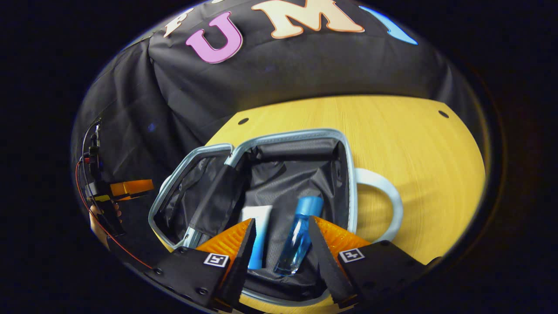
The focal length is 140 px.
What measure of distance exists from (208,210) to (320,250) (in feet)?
0.663

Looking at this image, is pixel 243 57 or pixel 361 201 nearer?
pixel 361 201

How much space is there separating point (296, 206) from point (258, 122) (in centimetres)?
39.7

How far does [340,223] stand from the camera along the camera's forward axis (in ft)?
0.530

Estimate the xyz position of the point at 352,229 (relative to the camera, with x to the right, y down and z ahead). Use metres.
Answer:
(0.087, 0.092, 0.130)

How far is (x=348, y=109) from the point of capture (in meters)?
0.418

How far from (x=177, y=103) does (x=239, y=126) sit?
0.520 metres

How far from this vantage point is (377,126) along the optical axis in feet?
1.057

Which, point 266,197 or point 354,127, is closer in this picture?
point 266,197

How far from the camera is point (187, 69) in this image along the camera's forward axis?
0.444 m

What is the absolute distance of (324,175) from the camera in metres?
0.258

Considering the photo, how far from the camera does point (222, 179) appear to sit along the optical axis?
255mm

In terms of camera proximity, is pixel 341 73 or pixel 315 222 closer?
pixel 315 222

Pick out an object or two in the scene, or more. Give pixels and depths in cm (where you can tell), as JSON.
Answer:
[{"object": "wooden table", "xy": [414, 143]}, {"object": "suitcase", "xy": [261, 174], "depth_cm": 31.5}, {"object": "blue bottle", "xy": [298, 235]}, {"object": "white-and-blue tube", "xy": [260, 236], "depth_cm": 19.9}]

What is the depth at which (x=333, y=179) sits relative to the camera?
0.244 meters

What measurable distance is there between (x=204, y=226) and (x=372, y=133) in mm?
451

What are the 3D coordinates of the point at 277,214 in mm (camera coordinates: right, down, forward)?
(-2, 111, 237)

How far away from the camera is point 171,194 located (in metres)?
0.327
